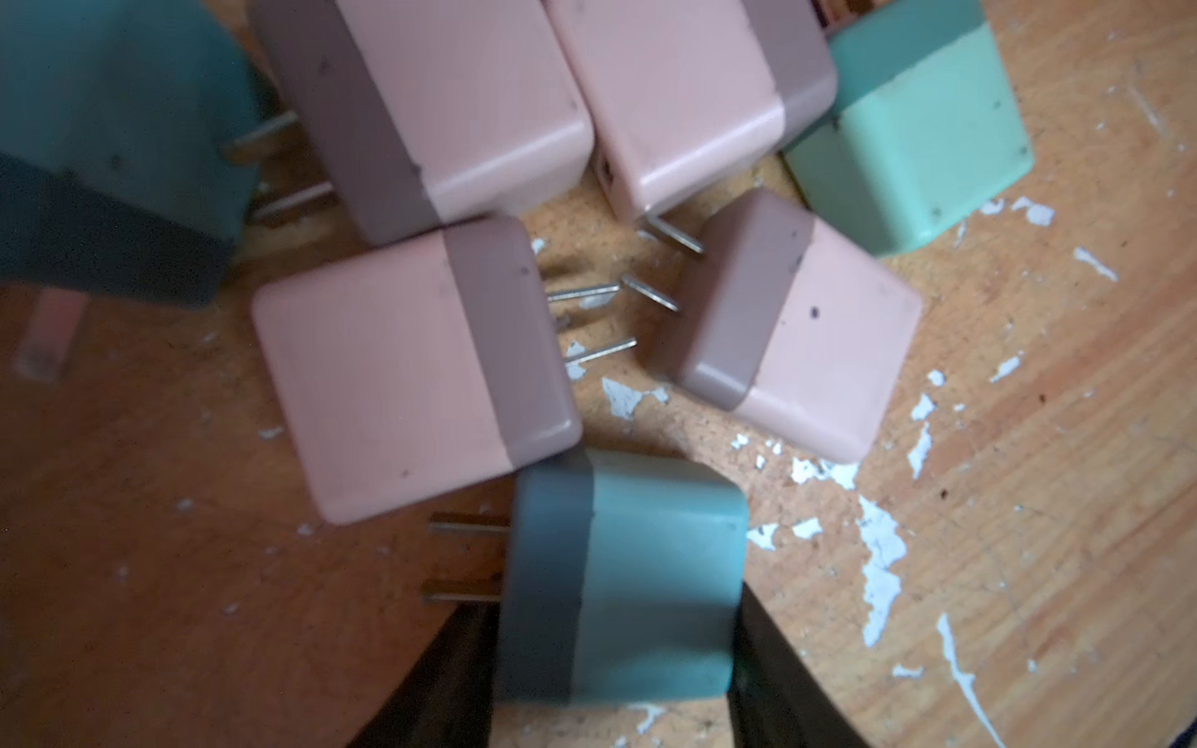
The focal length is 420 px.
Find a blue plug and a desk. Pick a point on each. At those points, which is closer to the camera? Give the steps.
Blue plug: pixel (621, 583), depth ≈ 7.4 cm
Desk: pixel (1037, 518), depth ≈ 12.7 cm
Compare the depths: 7.4 < 12.7
Answer: blue plug
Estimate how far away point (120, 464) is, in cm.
8.3
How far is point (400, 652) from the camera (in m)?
0.09
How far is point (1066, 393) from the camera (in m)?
0.13
